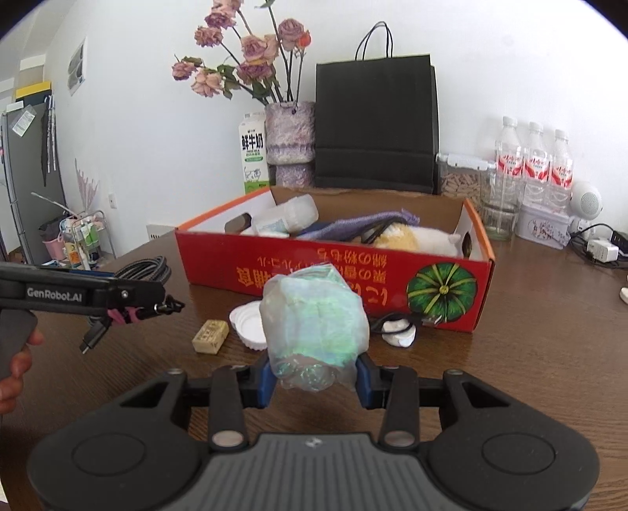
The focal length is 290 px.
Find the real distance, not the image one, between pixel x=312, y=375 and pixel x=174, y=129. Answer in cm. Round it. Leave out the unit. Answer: 113
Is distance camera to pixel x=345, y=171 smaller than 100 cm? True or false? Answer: true
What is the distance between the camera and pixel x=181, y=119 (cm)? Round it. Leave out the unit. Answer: 86
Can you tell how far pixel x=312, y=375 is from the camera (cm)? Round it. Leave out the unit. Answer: 11
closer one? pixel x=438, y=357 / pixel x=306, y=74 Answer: pixel x=438, y=357
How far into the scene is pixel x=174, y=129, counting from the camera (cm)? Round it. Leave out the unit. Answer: 90
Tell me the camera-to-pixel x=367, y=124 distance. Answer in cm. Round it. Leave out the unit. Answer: 52
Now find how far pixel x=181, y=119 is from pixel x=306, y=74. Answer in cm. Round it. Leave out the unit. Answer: 54
